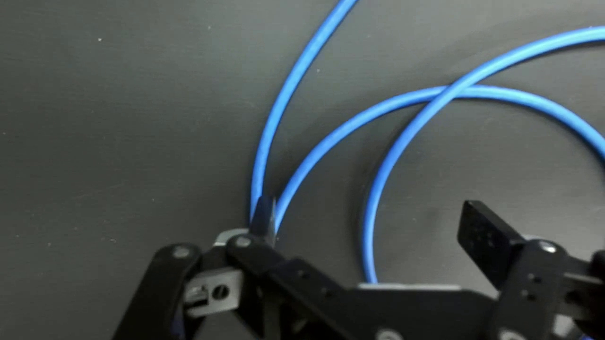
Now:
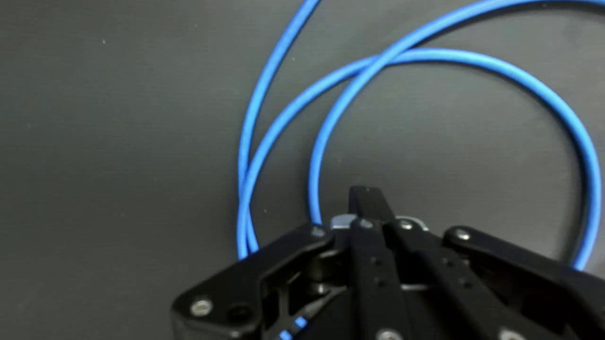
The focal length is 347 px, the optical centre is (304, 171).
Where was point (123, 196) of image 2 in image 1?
[113, 217]
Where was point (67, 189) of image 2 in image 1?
[46, 208]
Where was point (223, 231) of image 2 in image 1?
hidden
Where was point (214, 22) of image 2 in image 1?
[231, 25]
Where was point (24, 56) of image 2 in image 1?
[0, 52]
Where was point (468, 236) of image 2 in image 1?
on the gripper
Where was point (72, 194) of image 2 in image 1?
[52, 214]
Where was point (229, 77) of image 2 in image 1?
[245, 87]
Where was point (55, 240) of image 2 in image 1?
[29, 266]
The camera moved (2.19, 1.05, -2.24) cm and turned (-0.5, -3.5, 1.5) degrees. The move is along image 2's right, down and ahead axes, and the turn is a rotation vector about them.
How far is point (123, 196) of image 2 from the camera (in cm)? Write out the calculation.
In image 1: (113, 217)
Lens distortion: small
With the camera's turn undone = (113, 217) rotated by (0.5, 3.5, -1.5) degrees = (141, 217)
Shift in y = 217 - 196 = 21 px
Pixels from centre = 217 - 171 = 46 px
Depth = (focal length × move down - pixels from centre × move ahead) / shift = (347 × 1.05 - 46 × (-2.24)) / 21 = (364.35 - (-103.04)) / 21 = 467.39 / 21 = 22.3 cm
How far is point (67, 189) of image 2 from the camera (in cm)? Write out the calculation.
In image 1: (46, 208)
Lens distortion: small
With the camera's turn undone = (46, 208) rotated by (0.5, 3.5, -1.5) degrees = (79, 210)
Shift in y = 210 - 189 = 21 px
Pixels from centre = 210 - 171 = 39 px
Depth = (focal length × move down - pixels from centre × move ahead) / shift = (347 × 1.05 - 39 × (-2.24)) / 21 = (364.35 - (-87.36)) / 21 = 451.71 / 21 = 21.5 cm
